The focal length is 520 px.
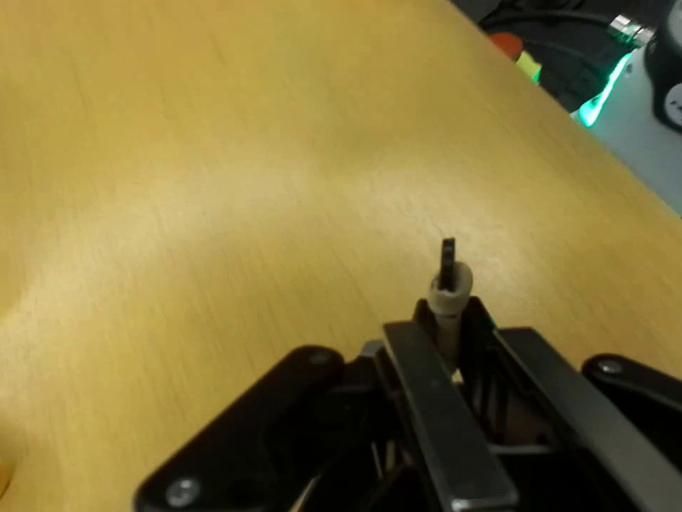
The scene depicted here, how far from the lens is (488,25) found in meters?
0.65

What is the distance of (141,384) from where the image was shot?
313 millimetres

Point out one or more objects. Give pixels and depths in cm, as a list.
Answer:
- slim handle (450, 291): 14.7 cm

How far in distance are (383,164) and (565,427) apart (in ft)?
0.96

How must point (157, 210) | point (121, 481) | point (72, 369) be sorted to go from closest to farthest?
point (121, 481)
point (72, 369)
point (157, 210)

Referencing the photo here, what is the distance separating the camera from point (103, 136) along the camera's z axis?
0.42m

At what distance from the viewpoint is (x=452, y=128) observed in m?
0.38

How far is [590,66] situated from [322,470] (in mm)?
543

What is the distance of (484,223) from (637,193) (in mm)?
101

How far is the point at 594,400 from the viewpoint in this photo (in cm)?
10.0

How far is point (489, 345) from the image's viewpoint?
0.477 feet

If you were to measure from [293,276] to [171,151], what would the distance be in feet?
0.50

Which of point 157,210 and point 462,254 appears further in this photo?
point 157,210

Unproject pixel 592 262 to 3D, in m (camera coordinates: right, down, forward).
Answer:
(0.153, 0.004, 0.316)

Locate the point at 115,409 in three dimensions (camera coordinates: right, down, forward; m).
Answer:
(-0.132, 0.090, 0.308)

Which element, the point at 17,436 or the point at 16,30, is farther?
the point at 16,30

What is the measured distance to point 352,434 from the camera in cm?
11.8

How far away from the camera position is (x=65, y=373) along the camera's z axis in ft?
1.06
